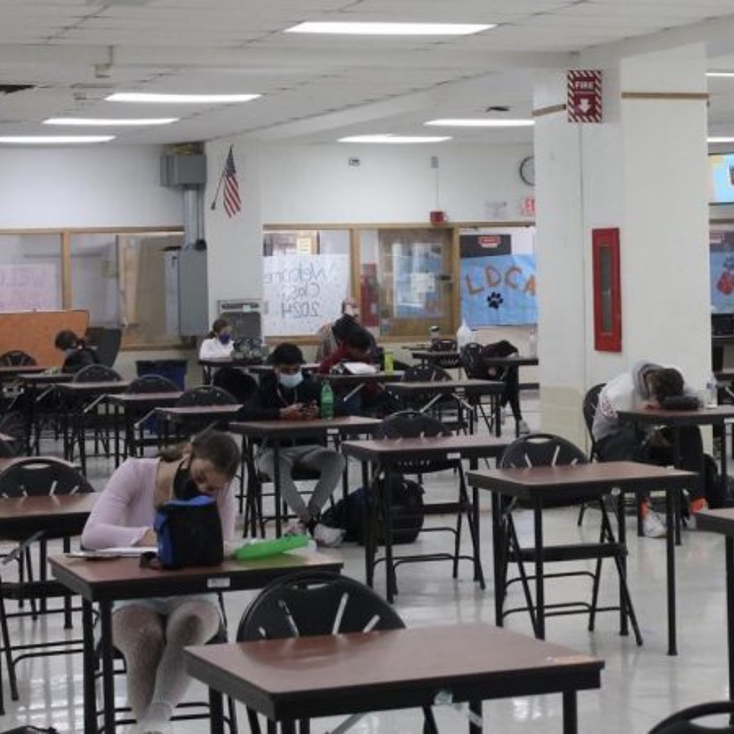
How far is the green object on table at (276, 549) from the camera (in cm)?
594.9
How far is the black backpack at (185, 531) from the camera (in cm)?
579.3
